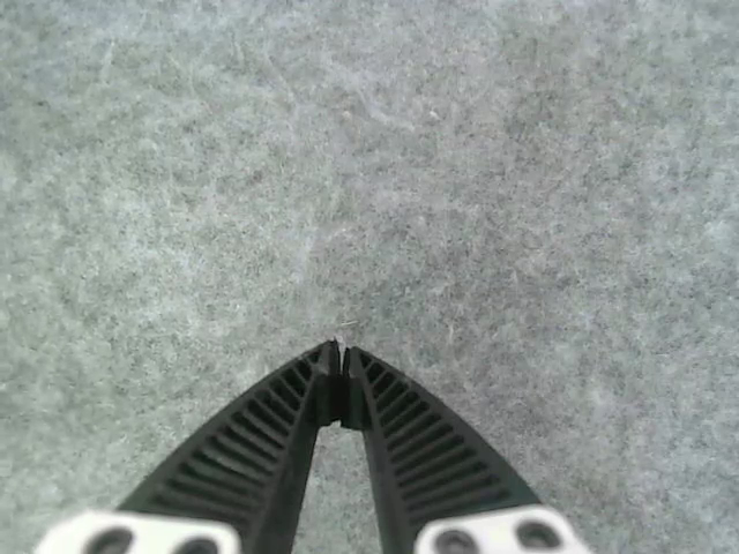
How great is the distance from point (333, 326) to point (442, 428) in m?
0.070

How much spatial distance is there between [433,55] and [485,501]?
14.5cm

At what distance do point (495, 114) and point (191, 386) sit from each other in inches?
5.14

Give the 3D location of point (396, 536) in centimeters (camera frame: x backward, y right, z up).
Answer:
(-7.9, 0.5, -4.0)

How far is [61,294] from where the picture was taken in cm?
16.8

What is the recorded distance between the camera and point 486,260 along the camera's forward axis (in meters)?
0.166

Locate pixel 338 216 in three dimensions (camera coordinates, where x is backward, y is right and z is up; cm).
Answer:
(-17.0, -0.8, 1.8)

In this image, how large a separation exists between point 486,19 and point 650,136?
0.221 ft

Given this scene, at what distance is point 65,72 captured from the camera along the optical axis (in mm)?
179

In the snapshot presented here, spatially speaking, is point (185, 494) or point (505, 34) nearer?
point (185, 494)

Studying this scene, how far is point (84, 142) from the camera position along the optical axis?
0.175m

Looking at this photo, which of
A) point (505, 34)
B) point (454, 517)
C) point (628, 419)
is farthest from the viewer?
point (505, 34)

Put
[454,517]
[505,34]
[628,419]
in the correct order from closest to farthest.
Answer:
[454,517] → [628,419] → [505,34]

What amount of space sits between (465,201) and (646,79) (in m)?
0.074

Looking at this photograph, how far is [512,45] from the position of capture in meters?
0.179

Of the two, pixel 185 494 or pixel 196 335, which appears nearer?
pixel 185 494

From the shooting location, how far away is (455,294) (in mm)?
164

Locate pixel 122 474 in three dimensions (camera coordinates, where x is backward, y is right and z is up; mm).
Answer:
(-156, -72, -61)

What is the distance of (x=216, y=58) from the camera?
180 millimetres

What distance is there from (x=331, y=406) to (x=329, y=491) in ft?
0.148

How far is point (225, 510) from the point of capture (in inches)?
3.14

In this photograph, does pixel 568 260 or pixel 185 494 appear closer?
pixel 185 494

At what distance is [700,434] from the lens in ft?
0.513
